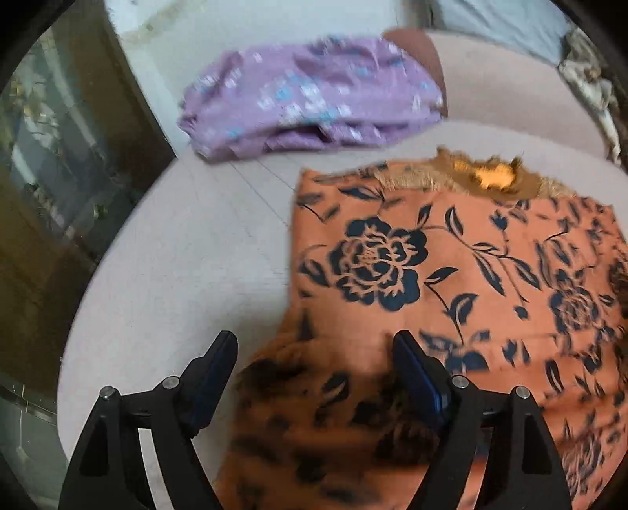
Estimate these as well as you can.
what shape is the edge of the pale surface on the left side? It's curved and rounded.
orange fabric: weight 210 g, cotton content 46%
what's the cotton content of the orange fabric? The orange fabric's cotton content is 46%.
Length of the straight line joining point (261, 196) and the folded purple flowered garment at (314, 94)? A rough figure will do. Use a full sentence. The straight-line distance between point (261, 196) and the folded purple flowered garment at (314, 94) is 0.14 meters.
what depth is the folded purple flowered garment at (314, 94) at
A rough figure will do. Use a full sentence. Seen from the camera, the folded purple flowered garment at (314, 94) lies at a depth of 0.23 meters.
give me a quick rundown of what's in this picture A black two-jaw gripper is over an orange cloth with dark flower prints on a pale rounded surface, with a bunched purple floral cloth behind it.
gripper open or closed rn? It's open, with the two jaws well apart.
